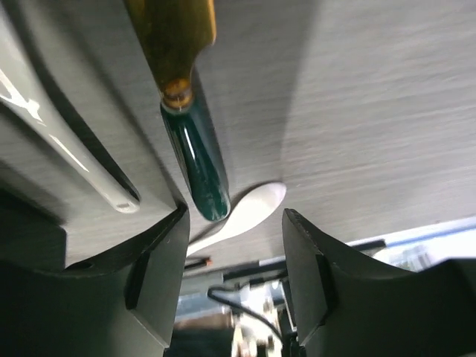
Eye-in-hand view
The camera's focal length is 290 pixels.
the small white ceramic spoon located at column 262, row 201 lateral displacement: 1.5 cm right
